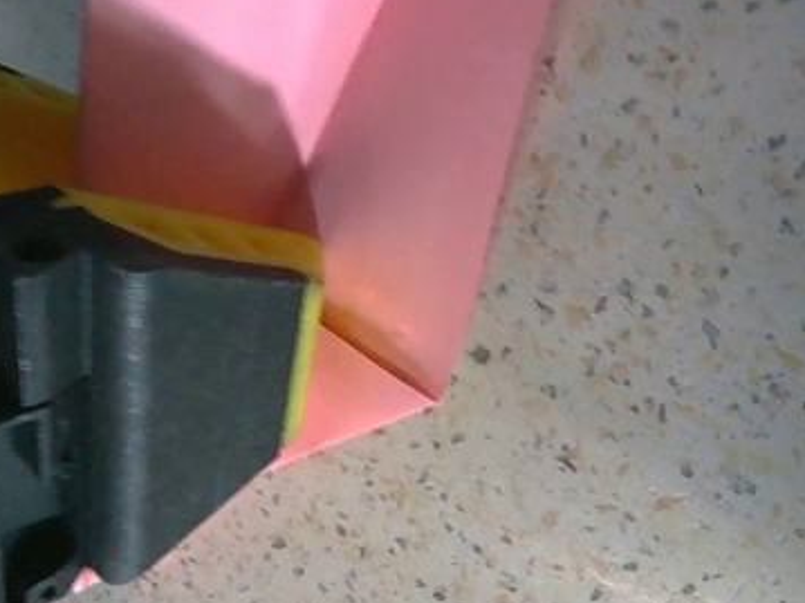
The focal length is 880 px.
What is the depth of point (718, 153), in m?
0.125
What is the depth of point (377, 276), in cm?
16.6
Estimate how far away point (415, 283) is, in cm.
16.2
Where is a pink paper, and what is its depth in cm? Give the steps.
Position in the image: (319, 3)
Edges: (83, 128), (511, 147)
Apparent size = sqrt((511 - 83)^2 + (147 - 128)^2) = 428 px
Actual size ≈ 7.4 cm
Depth = focal length * actual size / apparent size = 880 * 7.4 / 428 = 15.2 cm
